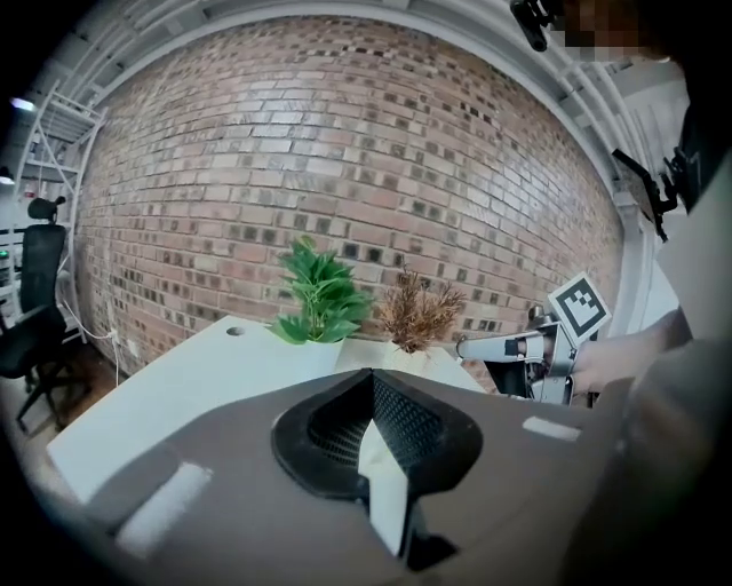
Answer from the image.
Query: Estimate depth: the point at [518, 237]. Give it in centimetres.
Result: 58.9 centimetres.
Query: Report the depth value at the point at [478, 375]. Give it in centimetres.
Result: 69.1 centimetres.
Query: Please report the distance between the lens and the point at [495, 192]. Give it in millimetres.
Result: 540 millimetres.
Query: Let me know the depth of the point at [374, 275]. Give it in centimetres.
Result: 54.4 centimetres.
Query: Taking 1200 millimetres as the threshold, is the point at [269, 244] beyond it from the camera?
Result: No.
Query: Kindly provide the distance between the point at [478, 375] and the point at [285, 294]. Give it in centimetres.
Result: 90.1 centimetres.
